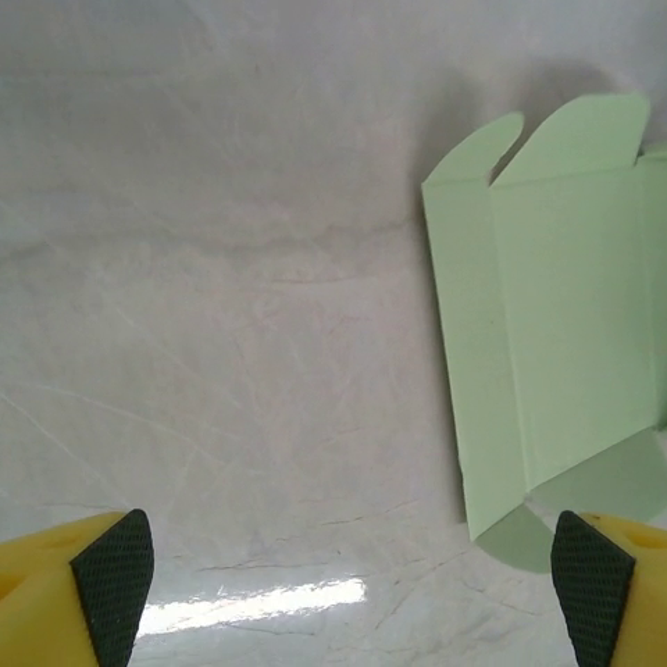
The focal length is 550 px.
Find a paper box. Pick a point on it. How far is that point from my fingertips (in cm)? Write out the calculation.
Where the fingertips would meet: pixel (352, 541), depth ≈ 9.3 cm
Paper box: pixel (620, 278), depth ≈ 27.4 cm
Ahead = object depth - fingertip depth = 27.4 - 9.3 = 18.1 cm
Right of the fingertips ≈ 13.7 cm
Down from the fingertips ≈ -6.4 cm
Straight-line distance = √(ahead² + right² + down²) = √(18.1² + 13.7² + (-6.4)²) = 23.6 cm
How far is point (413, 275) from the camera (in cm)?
21.0
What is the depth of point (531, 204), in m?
0.24
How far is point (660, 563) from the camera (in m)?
0.07
